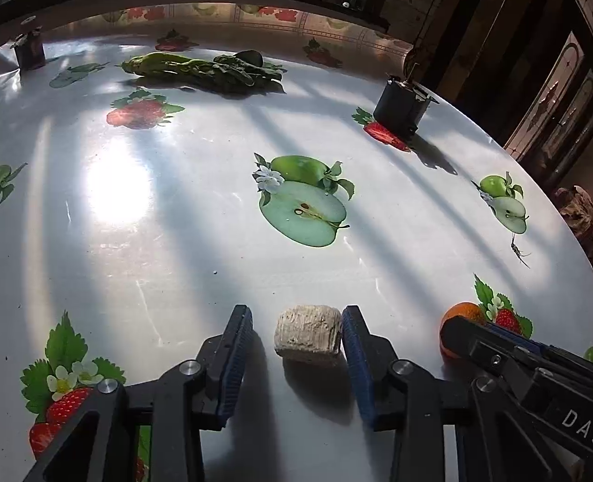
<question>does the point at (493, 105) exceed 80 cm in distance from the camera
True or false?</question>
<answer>True</answer>
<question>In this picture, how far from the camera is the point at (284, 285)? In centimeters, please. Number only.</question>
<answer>14.6</answer>
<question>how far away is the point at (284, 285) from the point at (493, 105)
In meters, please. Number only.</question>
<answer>1.533</answer>
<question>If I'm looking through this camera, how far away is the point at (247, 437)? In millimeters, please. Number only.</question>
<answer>95</answer>
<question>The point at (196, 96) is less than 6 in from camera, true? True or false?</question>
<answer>False</answer>
